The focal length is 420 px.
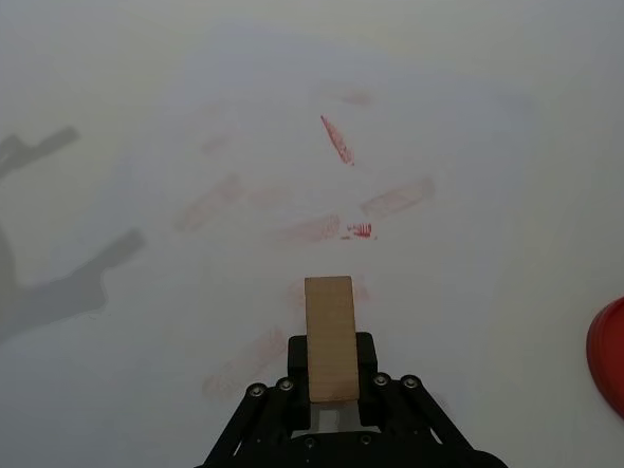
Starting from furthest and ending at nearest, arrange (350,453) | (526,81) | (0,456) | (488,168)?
(526,81) → (488,168) → (0,456) → (350,453)

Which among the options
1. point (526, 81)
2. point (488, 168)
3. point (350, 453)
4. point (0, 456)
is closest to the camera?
point (350, 453)

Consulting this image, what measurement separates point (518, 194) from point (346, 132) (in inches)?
4.06

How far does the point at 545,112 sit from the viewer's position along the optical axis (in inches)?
9.82

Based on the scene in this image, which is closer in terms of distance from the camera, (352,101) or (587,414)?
(587,414)

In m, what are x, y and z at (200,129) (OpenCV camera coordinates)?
(-0.067, -0.063, 0.250)

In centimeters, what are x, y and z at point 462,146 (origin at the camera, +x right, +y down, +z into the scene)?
(8.7, -5.1, 24.0)

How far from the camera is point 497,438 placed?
0.179 metres

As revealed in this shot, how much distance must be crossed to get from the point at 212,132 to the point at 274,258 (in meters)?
0.090

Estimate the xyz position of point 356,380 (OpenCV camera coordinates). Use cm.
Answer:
(1.7, 5.6, 15.6)

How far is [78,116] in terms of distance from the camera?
0.847ft

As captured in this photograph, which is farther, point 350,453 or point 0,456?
point 0,456

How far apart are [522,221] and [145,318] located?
20.1 cm

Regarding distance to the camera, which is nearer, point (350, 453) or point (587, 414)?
point (350, 453)

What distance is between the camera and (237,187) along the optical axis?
23.3 cm

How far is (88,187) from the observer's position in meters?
0.236

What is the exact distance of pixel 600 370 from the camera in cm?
18.4

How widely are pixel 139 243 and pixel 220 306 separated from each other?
0.188ft

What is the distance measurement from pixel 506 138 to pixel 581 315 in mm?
106

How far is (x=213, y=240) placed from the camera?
0.719 ft

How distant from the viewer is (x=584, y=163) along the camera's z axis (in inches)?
9.28

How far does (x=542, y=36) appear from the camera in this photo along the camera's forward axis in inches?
10.80

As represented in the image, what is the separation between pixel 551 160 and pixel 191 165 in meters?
0.207
